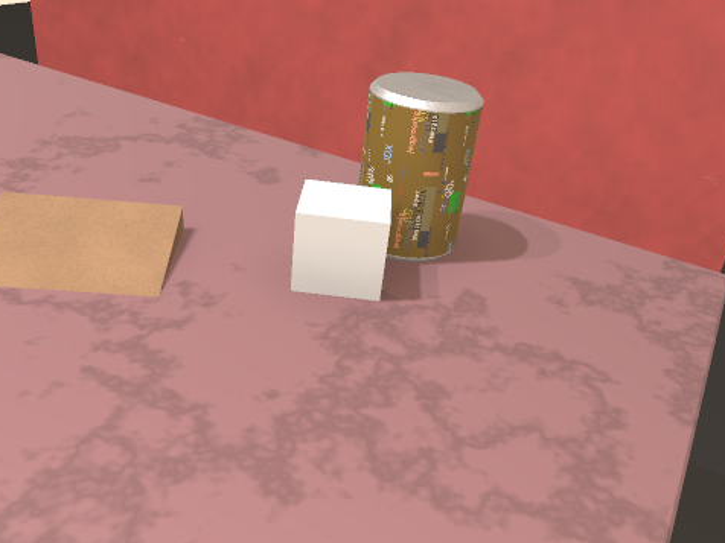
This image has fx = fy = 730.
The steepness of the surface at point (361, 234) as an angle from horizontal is 90°.
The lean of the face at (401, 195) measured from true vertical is 0°.
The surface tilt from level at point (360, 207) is 0°.
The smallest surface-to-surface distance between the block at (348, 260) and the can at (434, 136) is 0.4 centimeters.
